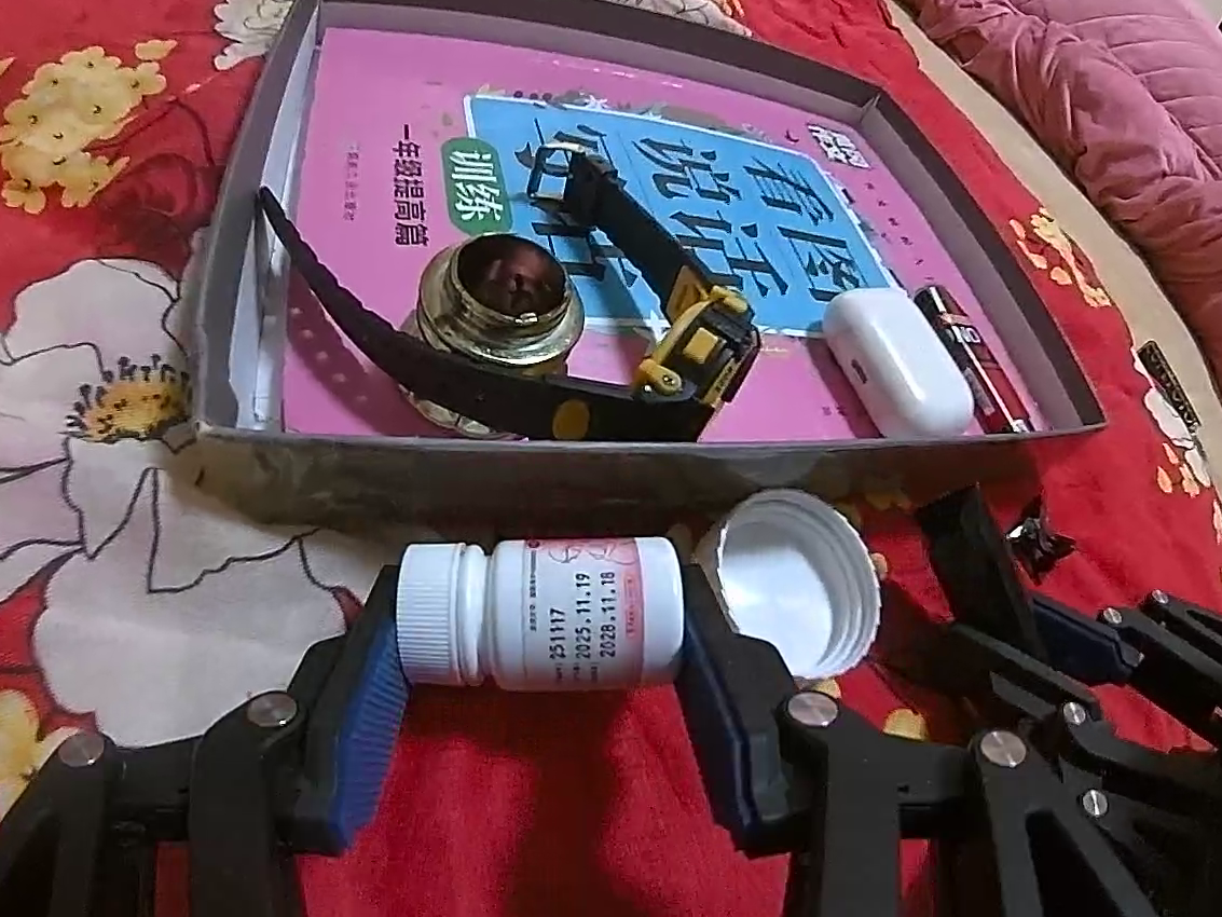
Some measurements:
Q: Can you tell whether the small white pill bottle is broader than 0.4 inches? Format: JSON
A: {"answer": true}
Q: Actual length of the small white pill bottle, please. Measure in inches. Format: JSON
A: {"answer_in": 1.8}
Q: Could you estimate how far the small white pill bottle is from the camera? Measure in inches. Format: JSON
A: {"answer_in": 3.8}
